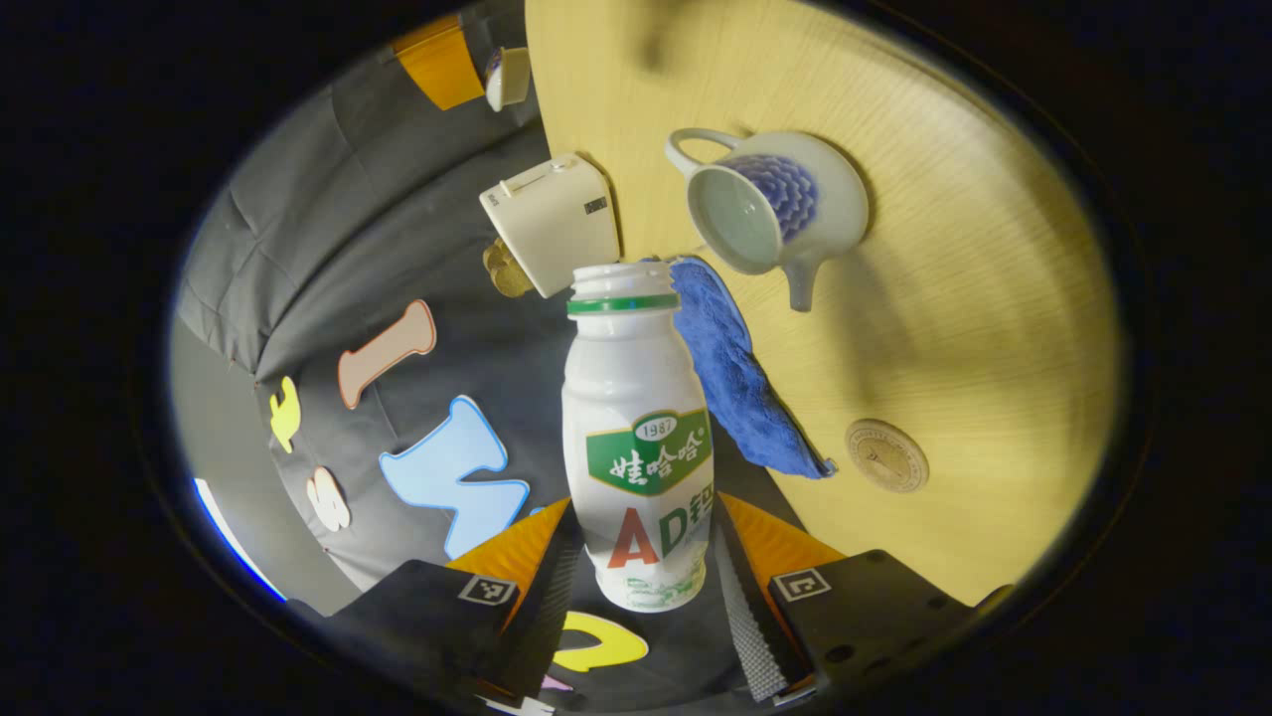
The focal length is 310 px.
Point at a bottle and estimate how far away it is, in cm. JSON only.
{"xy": [633, 401], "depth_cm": 8.9}
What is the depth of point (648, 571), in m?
0.099
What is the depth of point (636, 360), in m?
0.091
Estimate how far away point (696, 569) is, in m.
0.115
